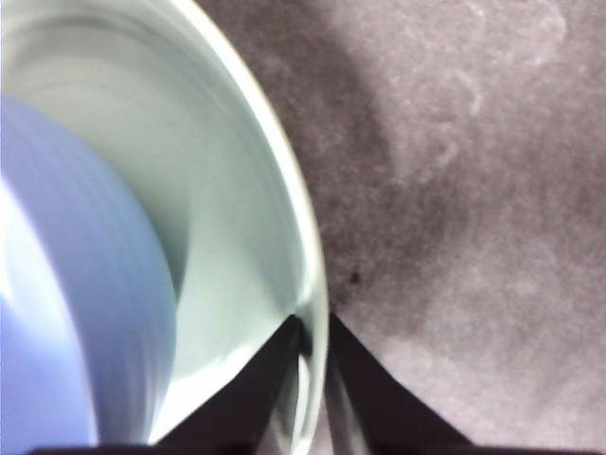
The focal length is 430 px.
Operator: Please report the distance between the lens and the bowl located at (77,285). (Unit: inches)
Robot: 3.8 inches
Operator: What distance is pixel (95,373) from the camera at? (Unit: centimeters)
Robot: 9.4 centimeters
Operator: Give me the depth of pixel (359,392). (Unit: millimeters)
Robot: 80 millimeters
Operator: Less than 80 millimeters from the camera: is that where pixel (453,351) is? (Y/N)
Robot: N
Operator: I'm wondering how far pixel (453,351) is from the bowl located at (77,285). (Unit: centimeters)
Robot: 9.6 centimeters
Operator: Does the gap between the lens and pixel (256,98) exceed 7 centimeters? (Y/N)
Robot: Y
